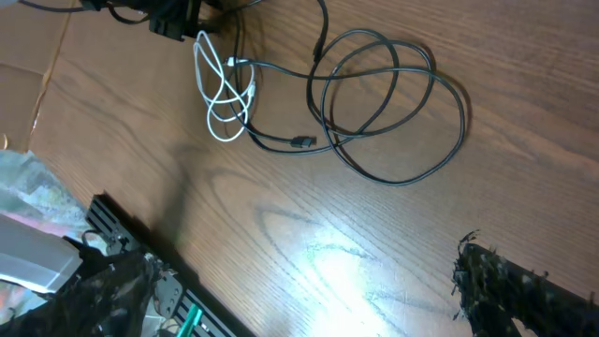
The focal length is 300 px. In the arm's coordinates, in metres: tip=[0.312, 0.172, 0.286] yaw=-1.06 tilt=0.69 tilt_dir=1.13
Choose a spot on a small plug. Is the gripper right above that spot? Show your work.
Small plug: pixel (302, 140)
Where the gripper would land: (405, 222)
Error right in the picture ≈ -0.131 m
Error up in the picture ≈ 0.108 m
Picture right, in the arm's axes = (cos(yaw), sin(yaw)) = (cos(-1.06), sin(-1.06)) = (0.489, -0.872)
Picture up, in the arm's axes = (-sin(yaw), cos(yaw)) = (0.872, 0.489)
Move = error right * picture right + error up * picture up = -0.131 * (0.489, -0.872) + 0.108 * (0.872, 0.489) = (0.030, 0.167) m
Target = tip + move = (0.312, 0.172) + (0.030, 0.167) = (0.342, 0.339) m
Distance to move = sqrt(0.030^2 + 0.167^2) = 0.170 m
Lined up (within 0.02 m)? 0.170 >= 0.02, so no
